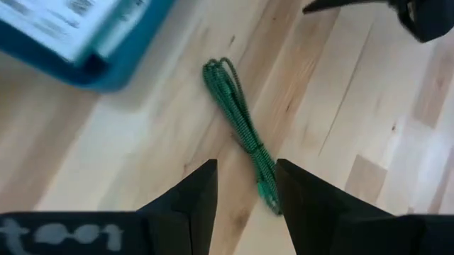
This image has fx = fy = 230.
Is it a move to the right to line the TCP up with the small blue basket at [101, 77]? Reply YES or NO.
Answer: NO.
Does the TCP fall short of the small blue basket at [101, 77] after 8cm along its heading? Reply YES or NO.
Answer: NO.
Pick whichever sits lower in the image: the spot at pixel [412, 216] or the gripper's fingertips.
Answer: The spot at pixel [412, 216].
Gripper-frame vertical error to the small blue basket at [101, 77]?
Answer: 3.7cm up.
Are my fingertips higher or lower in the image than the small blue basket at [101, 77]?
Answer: Lower.
